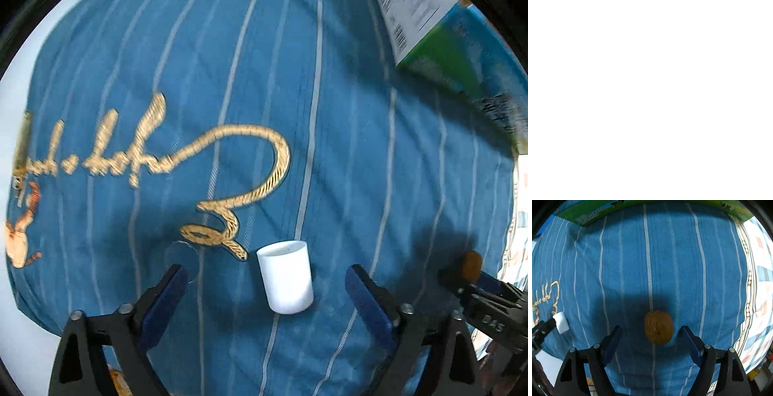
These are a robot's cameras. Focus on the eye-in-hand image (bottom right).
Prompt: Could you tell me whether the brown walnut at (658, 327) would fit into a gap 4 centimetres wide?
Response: yes

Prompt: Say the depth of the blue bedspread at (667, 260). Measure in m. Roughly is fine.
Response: Somewhere near 0.10 metres.

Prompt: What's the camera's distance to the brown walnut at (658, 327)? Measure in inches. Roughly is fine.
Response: About 3 inches from the camera.

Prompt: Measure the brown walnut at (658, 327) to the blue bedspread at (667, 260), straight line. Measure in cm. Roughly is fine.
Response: About 7 centimetres, straight-line.

